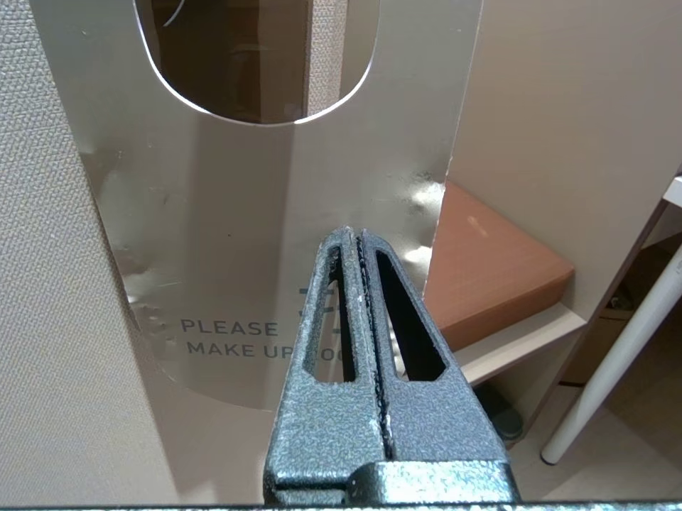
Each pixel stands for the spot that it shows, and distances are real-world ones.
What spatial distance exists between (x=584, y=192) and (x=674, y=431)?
31.31 inches

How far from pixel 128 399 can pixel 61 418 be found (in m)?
0.030

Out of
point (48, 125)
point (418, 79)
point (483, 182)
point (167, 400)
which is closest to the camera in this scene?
point (418, 79)

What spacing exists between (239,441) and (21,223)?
20.8 centimetres

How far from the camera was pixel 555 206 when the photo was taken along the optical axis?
2.822ft

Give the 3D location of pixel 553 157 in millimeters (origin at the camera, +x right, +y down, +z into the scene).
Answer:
(373, -173, 836)

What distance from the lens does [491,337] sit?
803 mm

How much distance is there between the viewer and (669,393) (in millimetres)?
1285

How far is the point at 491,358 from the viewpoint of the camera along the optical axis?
0.771m

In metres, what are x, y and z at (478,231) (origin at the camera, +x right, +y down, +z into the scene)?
(0.259, -0.046, 0.893)

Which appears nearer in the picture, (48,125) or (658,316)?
(48,125)

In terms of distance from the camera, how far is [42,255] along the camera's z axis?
16.3 cm

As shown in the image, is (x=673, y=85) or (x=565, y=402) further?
(x=565, y=402)

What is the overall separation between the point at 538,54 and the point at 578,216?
0.287 metres

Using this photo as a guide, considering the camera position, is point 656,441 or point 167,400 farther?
point 656,441

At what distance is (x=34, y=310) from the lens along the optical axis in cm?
17.3

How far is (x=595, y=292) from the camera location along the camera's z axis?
0.839m

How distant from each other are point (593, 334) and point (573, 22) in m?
0.730

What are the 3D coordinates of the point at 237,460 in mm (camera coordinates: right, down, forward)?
(-72, 143, 315)

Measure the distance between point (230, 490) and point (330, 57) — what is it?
303 millimetres

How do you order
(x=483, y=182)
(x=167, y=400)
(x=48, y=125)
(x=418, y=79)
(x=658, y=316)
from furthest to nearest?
(x=483, y=182) → (x=658, y=316) → (x=167, y=400) → (x=48, y=125) → (x=418, y=79)

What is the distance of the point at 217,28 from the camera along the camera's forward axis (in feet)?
0.449

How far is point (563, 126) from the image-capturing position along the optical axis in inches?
31.73
